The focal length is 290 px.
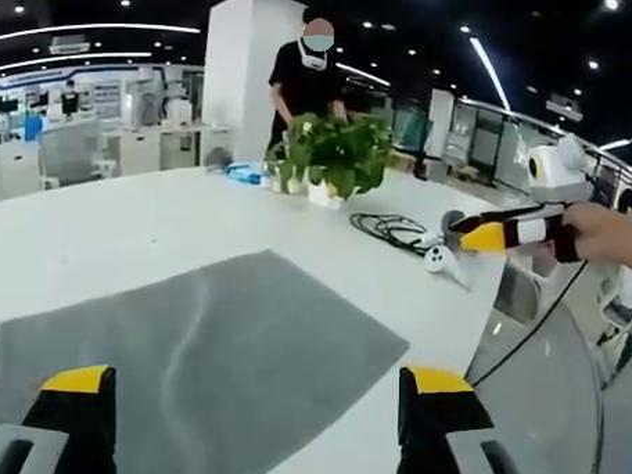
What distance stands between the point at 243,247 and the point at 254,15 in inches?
135.79

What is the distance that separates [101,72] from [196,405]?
276.61 inches

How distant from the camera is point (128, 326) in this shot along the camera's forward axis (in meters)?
0.320

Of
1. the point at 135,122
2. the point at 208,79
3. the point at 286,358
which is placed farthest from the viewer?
the point at 208,79

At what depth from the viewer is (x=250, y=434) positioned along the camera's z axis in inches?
9.29

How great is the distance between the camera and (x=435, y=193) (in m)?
1.451

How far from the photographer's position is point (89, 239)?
493 millimetres

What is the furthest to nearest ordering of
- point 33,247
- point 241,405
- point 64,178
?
point 64,178
point 33,247
point 241,405

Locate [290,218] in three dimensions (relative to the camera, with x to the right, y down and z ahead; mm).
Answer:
(-68, -50, 779)

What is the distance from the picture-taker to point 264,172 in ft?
3.231

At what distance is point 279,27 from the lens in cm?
298.5

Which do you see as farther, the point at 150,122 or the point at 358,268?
the point at 150,122

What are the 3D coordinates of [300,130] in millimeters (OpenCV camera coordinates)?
(-42, -320, 850)

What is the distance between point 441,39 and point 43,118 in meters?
5.471

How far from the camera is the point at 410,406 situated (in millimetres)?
85

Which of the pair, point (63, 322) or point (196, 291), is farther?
point (196, 291)

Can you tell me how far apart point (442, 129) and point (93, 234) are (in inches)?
270.83

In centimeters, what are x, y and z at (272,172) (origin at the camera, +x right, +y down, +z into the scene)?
(-14.2, -21.3, 94.8)

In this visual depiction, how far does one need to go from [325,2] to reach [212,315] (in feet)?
14.325

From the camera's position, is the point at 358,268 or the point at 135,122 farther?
the point at 135,122

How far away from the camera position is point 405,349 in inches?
15.54

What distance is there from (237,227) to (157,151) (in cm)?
227.9

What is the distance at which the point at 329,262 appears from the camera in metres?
0.593
